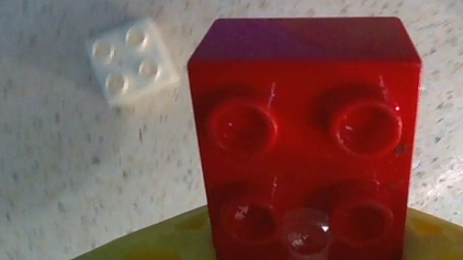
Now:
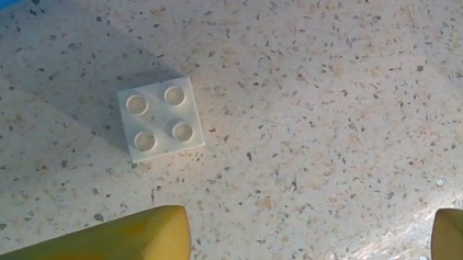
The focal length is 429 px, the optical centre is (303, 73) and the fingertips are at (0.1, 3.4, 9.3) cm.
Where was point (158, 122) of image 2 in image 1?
[125, 64]
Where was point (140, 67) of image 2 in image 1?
[109, 19]
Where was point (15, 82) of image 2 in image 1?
[1, 50]
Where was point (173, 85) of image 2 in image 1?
[133, 27]
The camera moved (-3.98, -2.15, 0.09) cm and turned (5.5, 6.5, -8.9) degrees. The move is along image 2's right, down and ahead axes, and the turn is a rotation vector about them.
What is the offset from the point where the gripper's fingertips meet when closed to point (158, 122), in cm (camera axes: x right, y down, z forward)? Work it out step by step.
Match in image 1: (125, 64)
Lens distortion: small
Corrected for the turn = (125, 64) rotated by (-5.5, -6.5, 8.9) degrees = (66, 73)
Disparity in x = 66 - 158 = -92 px
Pixels from centre = 66 - 303 = -237 px
Depth = (focal length * move right - pixels from centre * move ahead) / disparity = (429 * (-3.98) - (-237) * 0.09) / (-92) = (-1707.42 - (-21.33)) / (-92) = -1686.09 / (-92) = 18.3 cm
Right of the camera = (x - centre x) * depth / focal length = (158 - 303) * 18.3 / 429 = -6.2 cm
Down from the camera = (y - centre y) * depth / focal length = (122 - 73) * 18.3 / 429 = 2.1 cm
Offset = (right, down, depth) - fingertips = (-6.2, 2.1, 18.3) - (0.1, 3.4, 9.3) = (-6.3, -1.3, 9.0) cm
Would closing now pinch that exact spot? no
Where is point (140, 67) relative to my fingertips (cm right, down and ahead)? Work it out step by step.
Match in image 1: (109, 19)
Lens distortion: small
Corrected for the turn = (109, 19) rotated by (-5.5, -6.5, 8.9) degrees = (58, 24)
Disparity in x = 58 - 140 = -82 px
Pixels from centre = 58 - 303 = -245 px
Depth = (focal length * move right - pixels from centre * move ahead) / disparity = (429 * (-3.98) - (-245) * 0.09) / (-82) = (-1707.42 - (-22.05)) / (-82) = -1685.37 / (-82) = 20.6 cm
Right of the camera = (x - centre x) * depth / focal length = (140 - 303) * 20.6 / 429 = -7.8 cm
Down from the camera = (y - centre y) * depth / focal length = (67 - 73) * 20.6 / 429 = -0.3 cm
Offset = (right, down, depth) - fingertips = (-7.8, -0.3, 20.6) - (0.1, 3.4, 9.3) = (-7.9, -3.7, 11.3) cm
Would closing now pinch that exact spot? no
